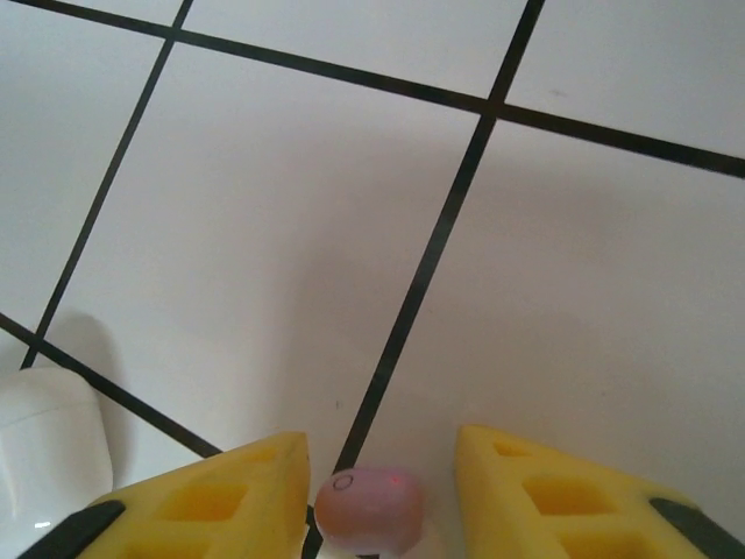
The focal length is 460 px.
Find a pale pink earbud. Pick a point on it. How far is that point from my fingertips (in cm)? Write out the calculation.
Where the fingertips would meet: at (382, 454), depth: about 9.3 cm
Pale pink earbud: at (368, 507), depth: about 8.6 cm
Ahead = object depth - fingertip depth = 8.6 - 9.3 = -0.7 cm
Right of the fingertips: about -0.3 cm
Down from the fingertips: about 0.7 cm
Total distance = sqrt(ahead^2 + right^2 + down^2) = sqrt((-0.7)^2 + (-0.3)^2 + 0.7^2) = 1.0 cm
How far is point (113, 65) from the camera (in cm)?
14.3
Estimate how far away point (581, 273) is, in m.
0.09
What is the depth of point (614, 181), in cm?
9.4
